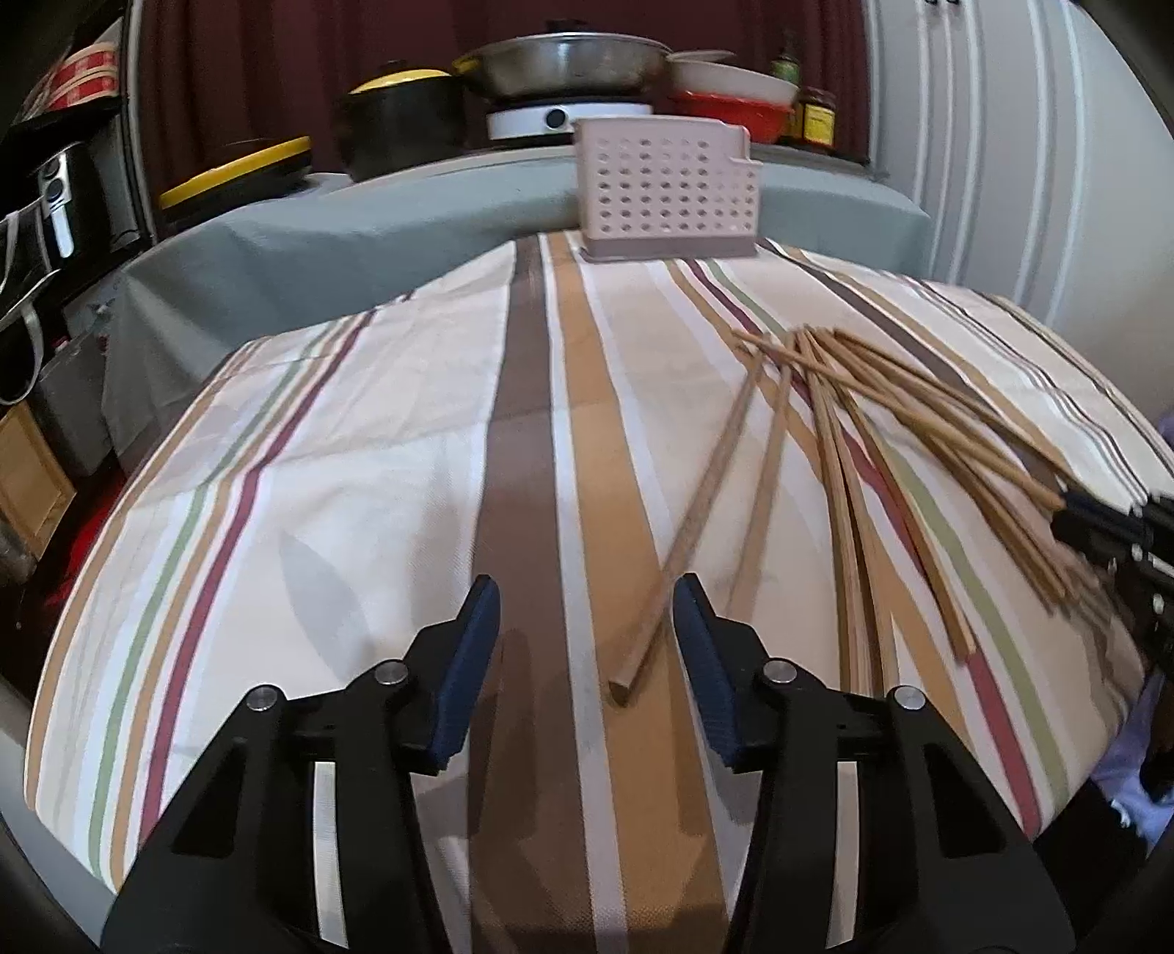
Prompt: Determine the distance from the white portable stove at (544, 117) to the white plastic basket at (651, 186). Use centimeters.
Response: 24.5 cm

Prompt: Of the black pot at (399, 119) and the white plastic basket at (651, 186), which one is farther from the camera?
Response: The black pot

